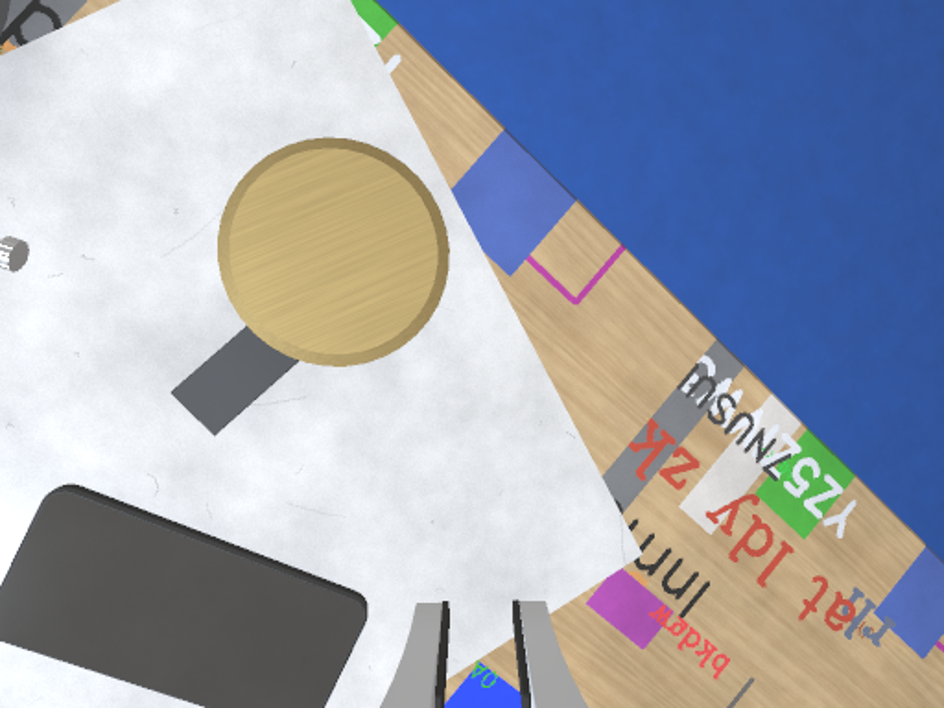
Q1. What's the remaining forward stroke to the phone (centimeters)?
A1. 12.2

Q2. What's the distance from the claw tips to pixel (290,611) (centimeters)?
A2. 18.2

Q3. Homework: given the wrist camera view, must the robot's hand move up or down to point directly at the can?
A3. up

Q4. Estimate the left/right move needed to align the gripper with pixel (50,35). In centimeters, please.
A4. left by 18.6

